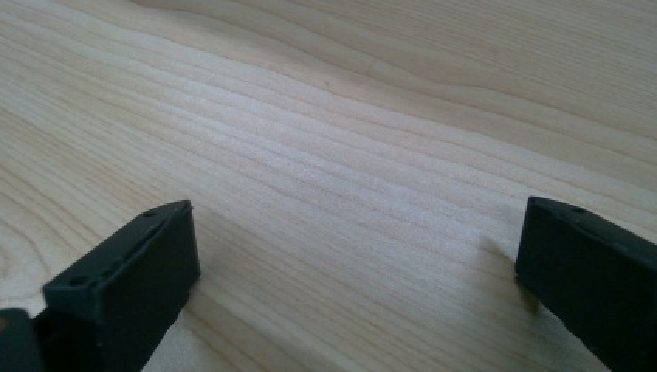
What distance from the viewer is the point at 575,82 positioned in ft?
0.429

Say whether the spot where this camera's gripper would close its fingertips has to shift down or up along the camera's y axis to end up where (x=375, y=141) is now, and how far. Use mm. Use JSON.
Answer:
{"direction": "up", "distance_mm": 24}

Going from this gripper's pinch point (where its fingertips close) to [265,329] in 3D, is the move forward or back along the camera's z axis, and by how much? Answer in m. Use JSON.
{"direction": "back", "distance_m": 0.022}

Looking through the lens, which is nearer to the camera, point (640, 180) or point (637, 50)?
point (640, 180)

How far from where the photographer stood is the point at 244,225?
104mm

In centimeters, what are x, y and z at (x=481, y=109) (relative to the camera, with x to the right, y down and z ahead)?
(5.7, -2.9, 12.5)

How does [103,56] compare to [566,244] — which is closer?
[566,244]

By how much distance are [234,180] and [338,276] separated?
46 millimetres

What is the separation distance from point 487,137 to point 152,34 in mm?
141

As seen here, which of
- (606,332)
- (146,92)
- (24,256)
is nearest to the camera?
(606,332)

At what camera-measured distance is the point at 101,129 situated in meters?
0.120

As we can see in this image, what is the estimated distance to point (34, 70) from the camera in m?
0.132

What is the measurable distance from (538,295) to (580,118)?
0.079 meters

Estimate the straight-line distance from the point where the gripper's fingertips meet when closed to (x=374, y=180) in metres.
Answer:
0.012

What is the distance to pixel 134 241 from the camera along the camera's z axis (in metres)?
0.065

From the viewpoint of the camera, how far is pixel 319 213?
0.106 meters

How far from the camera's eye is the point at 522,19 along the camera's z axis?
0.484ft

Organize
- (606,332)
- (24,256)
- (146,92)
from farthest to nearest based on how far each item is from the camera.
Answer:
1. (146,92)
2. (24,256)
3. (606,332)

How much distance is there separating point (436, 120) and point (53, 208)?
132 mm

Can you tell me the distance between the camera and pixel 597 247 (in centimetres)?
6.4

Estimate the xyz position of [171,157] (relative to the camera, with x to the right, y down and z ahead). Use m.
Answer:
(-0.053, -0.010, 0.115)

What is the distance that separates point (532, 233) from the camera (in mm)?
80

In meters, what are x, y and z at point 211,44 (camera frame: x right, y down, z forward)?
(-0.048, -0.059, 0.139)

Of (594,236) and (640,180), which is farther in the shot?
(640,180)

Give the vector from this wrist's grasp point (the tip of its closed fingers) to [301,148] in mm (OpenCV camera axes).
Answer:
(-18, -22, 4)

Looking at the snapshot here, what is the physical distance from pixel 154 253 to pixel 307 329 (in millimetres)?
46

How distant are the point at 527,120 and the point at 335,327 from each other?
10.0cm
